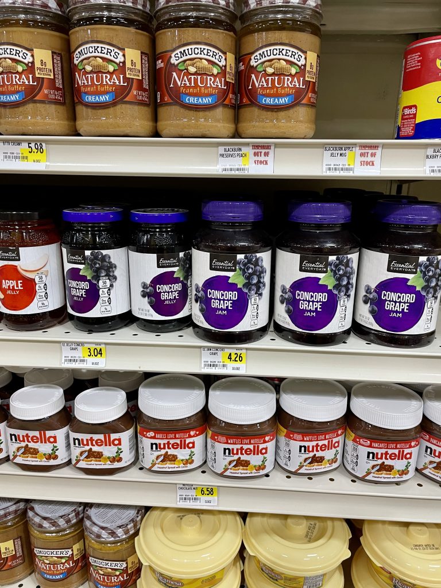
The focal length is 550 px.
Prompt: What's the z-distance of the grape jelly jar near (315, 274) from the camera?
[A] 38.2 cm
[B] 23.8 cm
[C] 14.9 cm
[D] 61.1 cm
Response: D

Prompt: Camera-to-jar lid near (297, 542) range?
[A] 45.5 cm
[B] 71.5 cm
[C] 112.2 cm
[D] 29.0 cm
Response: B

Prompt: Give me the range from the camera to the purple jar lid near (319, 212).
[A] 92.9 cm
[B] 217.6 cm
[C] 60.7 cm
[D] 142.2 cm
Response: C

